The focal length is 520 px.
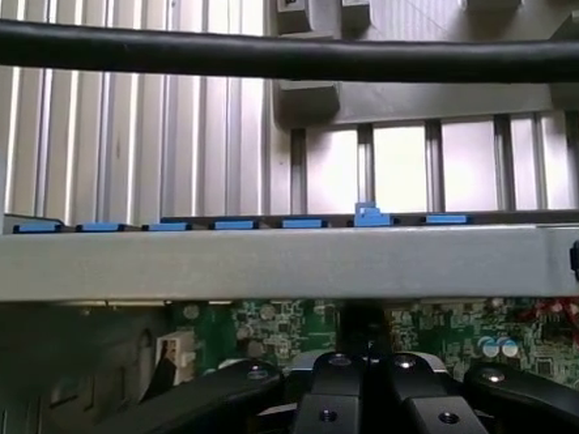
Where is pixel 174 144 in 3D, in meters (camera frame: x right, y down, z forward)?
(-0.069, -0.044, 0.313)

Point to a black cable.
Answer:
[323,54]

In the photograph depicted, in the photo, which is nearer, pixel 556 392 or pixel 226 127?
pixel 556 392

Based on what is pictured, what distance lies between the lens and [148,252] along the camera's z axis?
130mm

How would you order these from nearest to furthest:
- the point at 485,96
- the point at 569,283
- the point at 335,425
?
the point at 335,425 → the point at 569,283 → the point at 485,96

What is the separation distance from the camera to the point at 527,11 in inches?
11.16

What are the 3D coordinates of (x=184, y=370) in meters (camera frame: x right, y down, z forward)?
(-0.053, 0.078, 0.268)

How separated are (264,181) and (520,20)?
17.6 centimetres

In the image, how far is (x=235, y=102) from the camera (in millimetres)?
311

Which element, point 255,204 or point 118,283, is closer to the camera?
point 118,283

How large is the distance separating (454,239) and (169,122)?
23.4 cm

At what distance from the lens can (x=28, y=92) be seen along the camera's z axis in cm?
33.0

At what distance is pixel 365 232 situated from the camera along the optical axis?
4.85 inches

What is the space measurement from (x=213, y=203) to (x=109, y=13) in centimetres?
14.0

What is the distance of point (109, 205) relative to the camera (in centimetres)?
31.5

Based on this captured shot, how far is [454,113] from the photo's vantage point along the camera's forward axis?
288 millimetres

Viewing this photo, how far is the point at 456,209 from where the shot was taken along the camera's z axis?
288 mm
